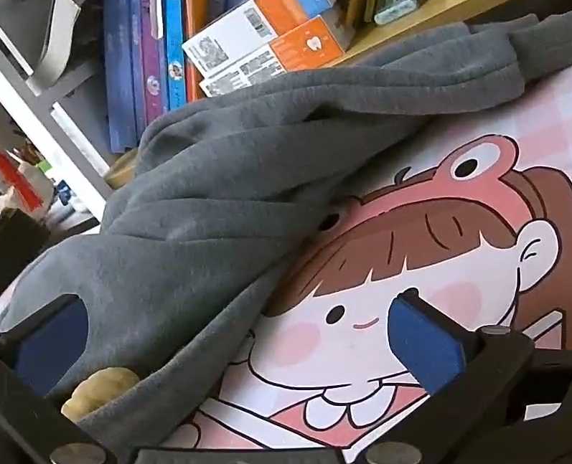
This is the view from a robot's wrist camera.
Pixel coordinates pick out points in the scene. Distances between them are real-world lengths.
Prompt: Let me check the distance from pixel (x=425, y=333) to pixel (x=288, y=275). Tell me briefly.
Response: My estimate is 7.1 inches.

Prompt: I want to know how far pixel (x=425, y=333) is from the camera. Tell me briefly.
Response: I'd say 4.5 inches.

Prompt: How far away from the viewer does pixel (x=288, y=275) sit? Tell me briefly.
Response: 11.6 inches.

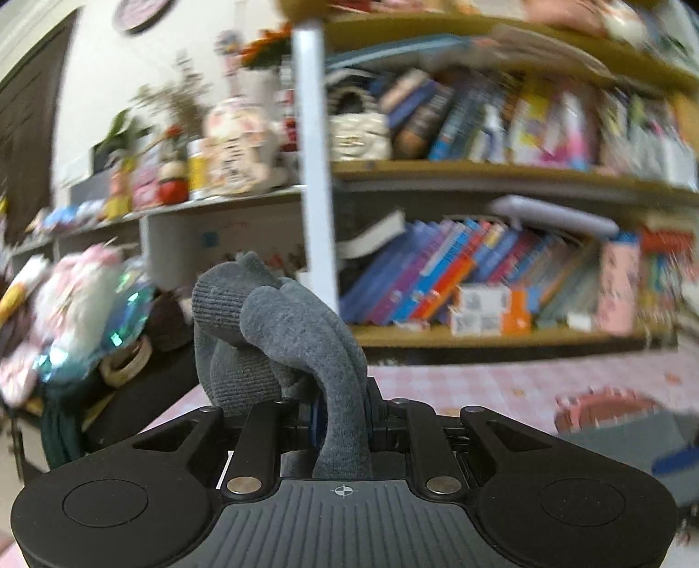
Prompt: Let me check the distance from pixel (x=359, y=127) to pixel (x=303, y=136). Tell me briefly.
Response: My estimate is 3.6 inches.

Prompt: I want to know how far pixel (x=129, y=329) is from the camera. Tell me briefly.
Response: I'd say 16.1 inches.

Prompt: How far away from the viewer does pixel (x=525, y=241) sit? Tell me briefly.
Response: 22.3 inches.

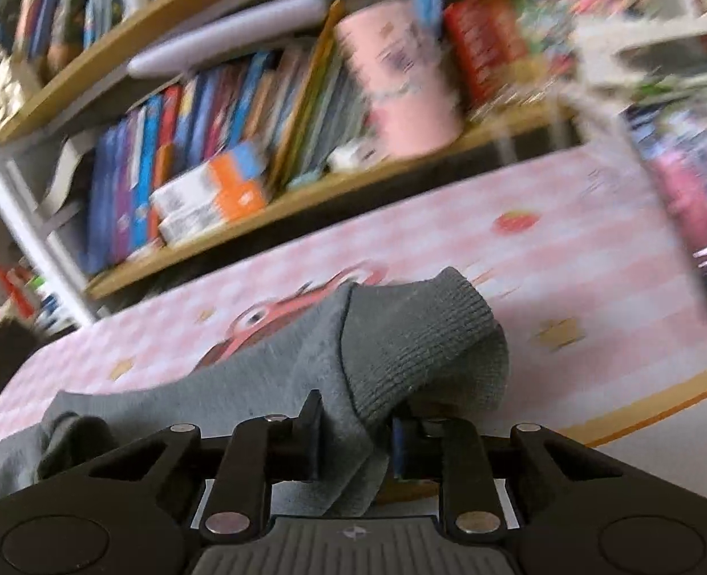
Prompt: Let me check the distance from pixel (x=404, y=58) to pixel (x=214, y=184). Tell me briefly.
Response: My estimate is 10.3 inches.

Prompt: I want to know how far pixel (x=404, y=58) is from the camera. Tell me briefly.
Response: I'd say 14.6 inches.

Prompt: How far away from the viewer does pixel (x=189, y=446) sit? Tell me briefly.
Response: 3.1 inches.

